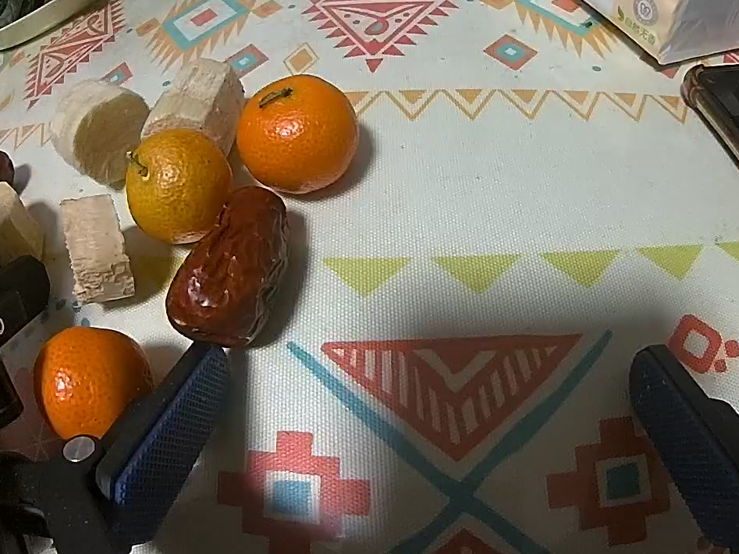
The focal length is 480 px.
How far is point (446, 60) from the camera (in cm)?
18.3
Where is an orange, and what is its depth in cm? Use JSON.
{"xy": [296, 129], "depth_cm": 12.3}
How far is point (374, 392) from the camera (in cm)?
10.9
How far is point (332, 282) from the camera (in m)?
0.126
